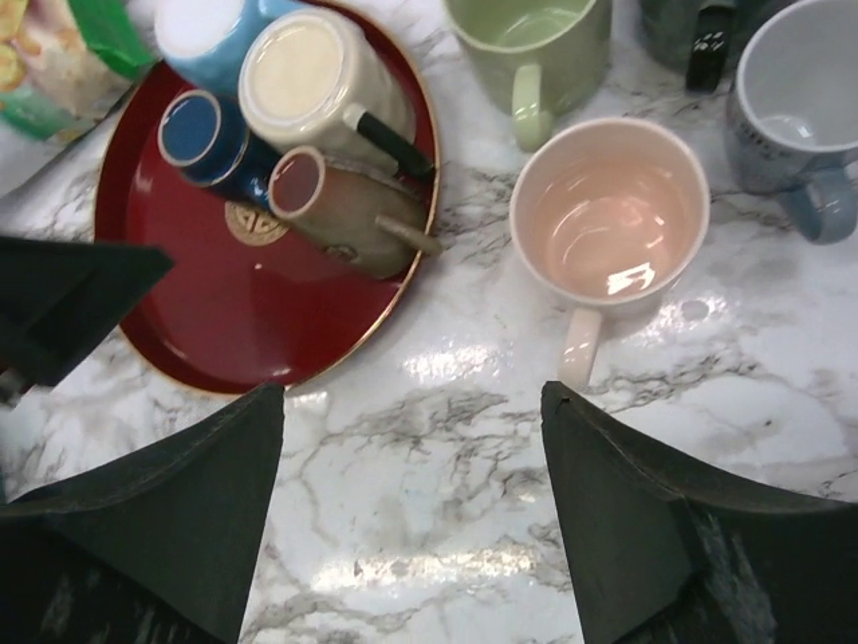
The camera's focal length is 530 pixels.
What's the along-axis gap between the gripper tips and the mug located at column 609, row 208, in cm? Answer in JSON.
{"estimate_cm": 17.9}
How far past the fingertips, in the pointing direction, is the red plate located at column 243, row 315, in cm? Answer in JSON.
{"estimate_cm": 18.3}
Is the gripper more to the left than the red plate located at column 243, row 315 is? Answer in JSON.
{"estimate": false}
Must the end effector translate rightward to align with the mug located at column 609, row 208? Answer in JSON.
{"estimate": true}
